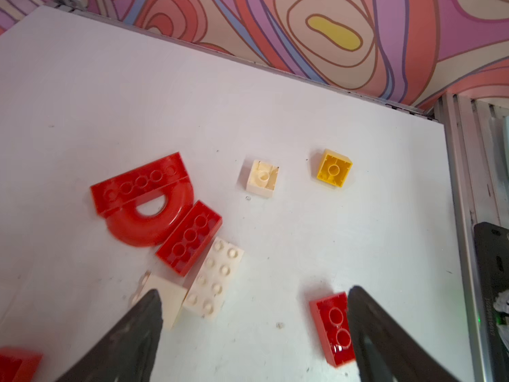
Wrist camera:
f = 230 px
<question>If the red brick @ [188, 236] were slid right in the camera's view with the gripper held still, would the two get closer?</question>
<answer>yes</answer>
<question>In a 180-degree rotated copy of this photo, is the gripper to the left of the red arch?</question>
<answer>yes</answer>
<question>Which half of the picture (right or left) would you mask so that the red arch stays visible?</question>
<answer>right</answer>
